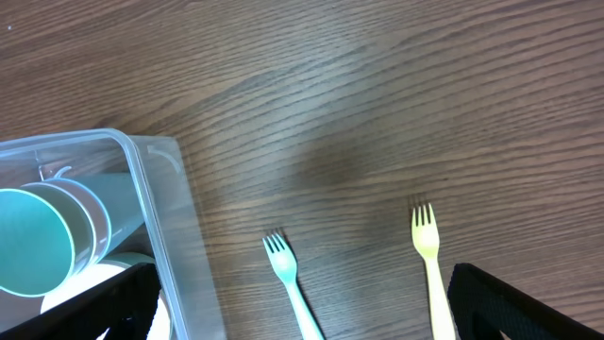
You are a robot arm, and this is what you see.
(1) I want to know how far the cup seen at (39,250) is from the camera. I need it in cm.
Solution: 21.3 cm
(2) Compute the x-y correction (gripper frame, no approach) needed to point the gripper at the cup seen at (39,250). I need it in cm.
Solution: left 18.3 cm / down 6.9 cm
